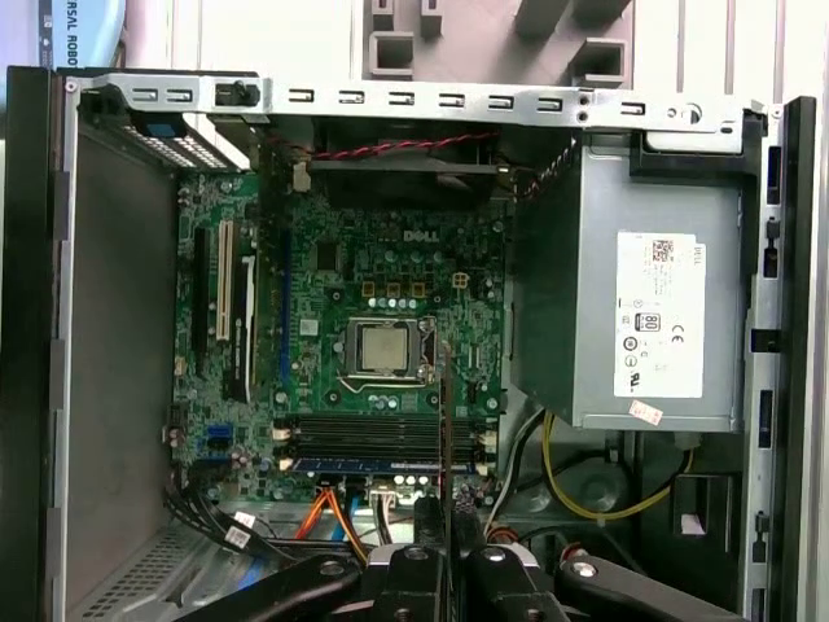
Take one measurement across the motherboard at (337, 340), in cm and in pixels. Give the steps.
True span ≈ 24.1 cm
Opposite edges: (176, 333), (502, 349)
Span in pixels = √((502 − 176)² + (349 − 333)²) = 326 px
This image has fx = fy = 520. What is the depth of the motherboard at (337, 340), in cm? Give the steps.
Distance = focal length × true span / span in pixels = 520 × 24.1 / 326 = 38.4 cm
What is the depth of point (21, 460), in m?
0.224
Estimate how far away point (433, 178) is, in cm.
27.3
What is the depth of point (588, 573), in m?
0.106
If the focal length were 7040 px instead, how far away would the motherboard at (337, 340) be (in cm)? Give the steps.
Distance = focal length × true span / span in pixels = 7040 × 24.1 / 326 = 520.4 cm
